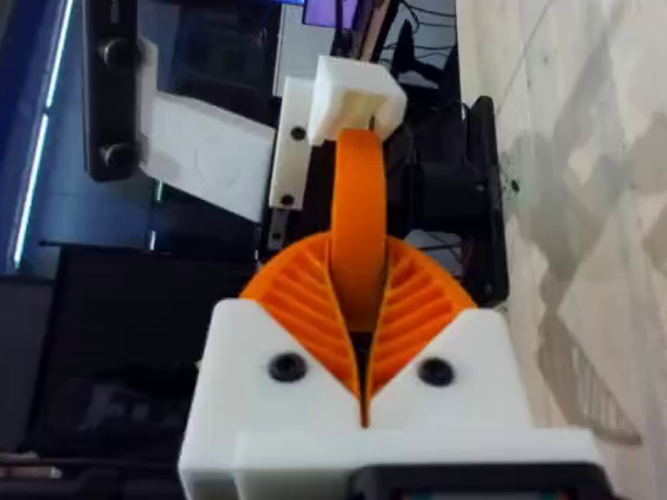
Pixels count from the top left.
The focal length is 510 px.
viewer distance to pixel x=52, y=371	162.4 cm.
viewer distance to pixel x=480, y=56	51.8 cm.
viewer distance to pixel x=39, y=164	256.2 cm.
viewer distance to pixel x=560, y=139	35.3 cm.
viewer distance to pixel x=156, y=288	173.8 cm.
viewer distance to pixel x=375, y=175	19.0 cm.
